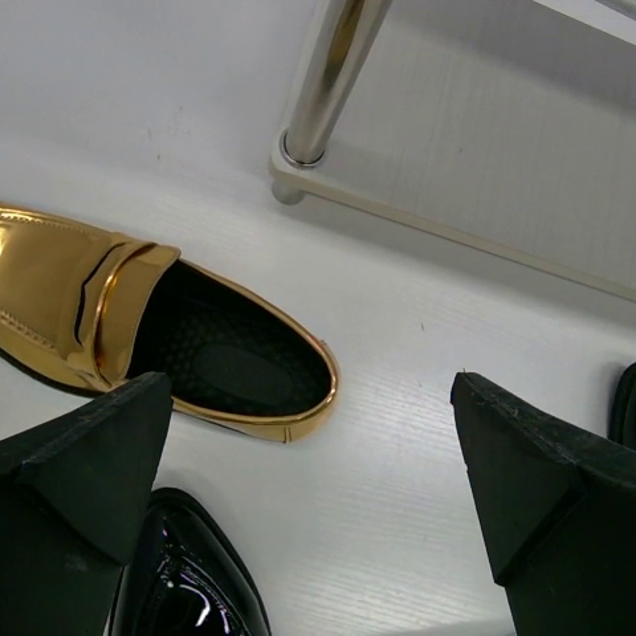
Question: How far past the fingertips, in the pointing direction, is the shelf leg located at 334,80 in cm? A rough figure will do.
Answer: about 16 cm

Question: Tell me the gap between the fingertips and the gold loafer located at 102,312. [cm] A rough figure will do.
Answer: about 17 cm

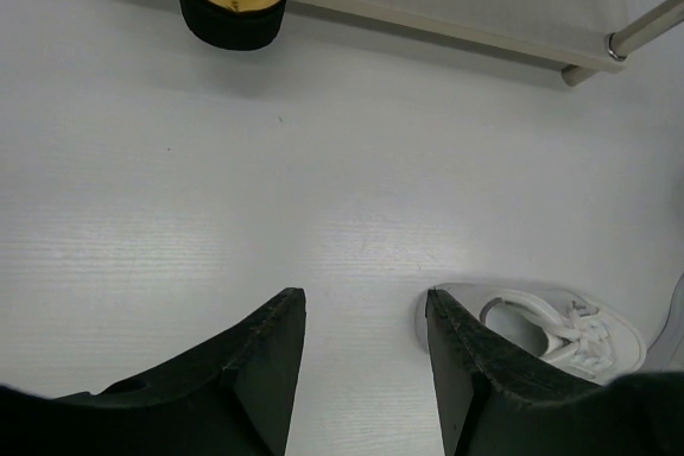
Question: How far past the fingertips, in the pointing direction, is the shelf leg located at 677,2 in cm? A rough figure will do.
Answer: about 33 cm

